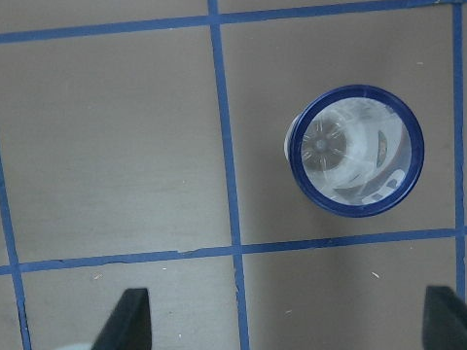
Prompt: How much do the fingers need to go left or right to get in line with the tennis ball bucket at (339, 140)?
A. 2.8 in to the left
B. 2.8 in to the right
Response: B

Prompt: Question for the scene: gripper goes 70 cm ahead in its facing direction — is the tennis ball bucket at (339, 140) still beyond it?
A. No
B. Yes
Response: A

